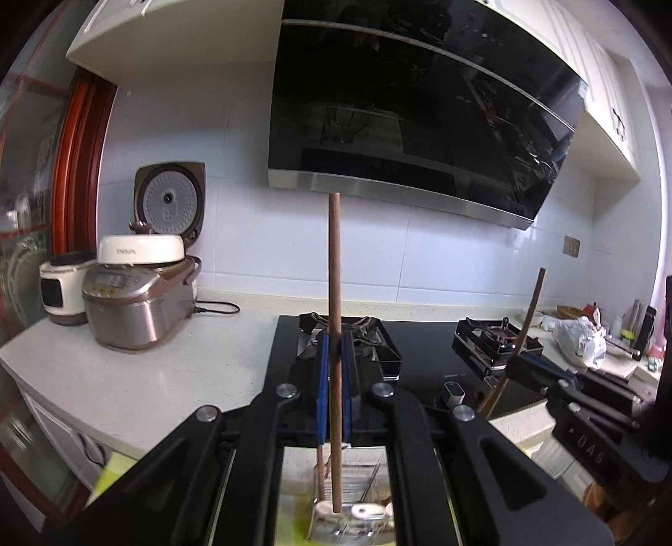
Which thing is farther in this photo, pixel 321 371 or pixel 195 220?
pixel 195 220

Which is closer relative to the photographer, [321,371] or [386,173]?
[321,371]

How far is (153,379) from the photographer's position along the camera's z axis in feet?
1.25

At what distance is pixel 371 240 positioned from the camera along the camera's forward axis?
804 millimetres

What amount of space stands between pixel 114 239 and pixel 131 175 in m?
0.46

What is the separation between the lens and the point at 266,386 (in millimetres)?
431

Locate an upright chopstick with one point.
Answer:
(334, 269)

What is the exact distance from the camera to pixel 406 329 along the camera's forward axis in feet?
2.42

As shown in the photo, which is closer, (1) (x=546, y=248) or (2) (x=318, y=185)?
(2) (x=318, y=185)

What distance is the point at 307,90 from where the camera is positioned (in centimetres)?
47.1

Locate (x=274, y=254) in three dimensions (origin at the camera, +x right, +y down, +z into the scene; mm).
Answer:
(-187, -67, 784)

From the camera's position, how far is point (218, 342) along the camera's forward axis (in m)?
0.56

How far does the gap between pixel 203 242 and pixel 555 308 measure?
154.7 cm

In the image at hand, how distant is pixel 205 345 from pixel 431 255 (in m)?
0.73

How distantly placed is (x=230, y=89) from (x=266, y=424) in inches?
35.69

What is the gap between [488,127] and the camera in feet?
1.69

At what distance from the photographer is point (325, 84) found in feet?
1.52

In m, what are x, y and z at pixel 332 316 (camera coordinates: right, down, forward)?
(-0.001, 0.020, 0.124)
